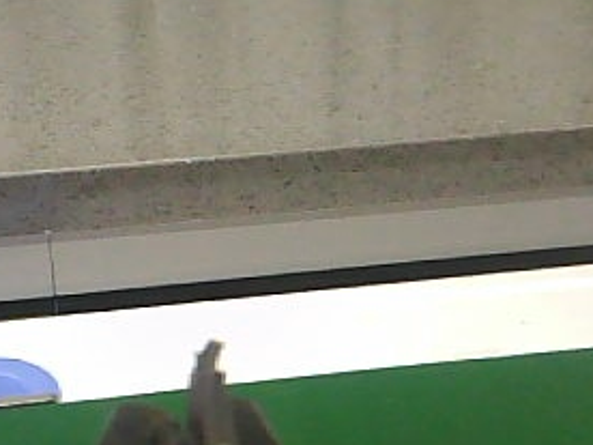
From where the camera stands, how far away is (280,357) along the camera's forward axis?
1.892ft

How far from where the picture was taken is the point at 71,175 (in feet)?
1.85

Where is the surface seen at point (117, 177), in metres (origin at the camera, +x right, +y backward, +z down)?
(-0.098, -0.571, -0.025)

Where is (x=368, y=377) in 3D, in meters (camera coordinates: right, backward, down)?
(0.030, -0.448, 0.065)

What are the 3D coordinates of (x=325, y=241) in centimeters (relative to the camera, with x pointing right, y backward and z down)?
(1.7, -63.1, 1.2)

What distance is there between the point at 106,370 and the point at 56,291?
0.235 ft

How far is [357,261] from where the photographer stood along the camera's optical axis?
0.64 m

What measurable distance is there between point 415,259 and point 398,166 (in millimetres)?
71

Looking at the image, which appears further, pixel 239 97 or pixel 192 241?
pixel 239 97

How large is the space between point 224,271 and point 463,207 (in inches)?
5.74

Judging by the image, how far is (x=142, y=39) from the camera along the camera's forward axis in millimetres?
748

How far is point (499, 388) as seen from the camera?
1.457ft

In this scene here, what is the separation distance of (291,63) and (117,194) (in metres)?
0.19

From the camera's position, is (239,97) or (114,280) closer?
(114,280)

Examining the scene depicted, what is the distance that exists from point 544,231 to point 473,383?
0.786 feet

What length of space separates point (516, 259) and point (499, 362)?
0.726 feet

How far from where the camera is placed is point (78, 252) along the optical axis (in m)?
0.59

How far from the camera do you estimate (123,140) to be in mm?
596

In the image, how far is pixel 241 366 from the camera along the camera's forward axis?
1.862ft

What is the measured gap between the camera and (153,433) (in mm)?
106
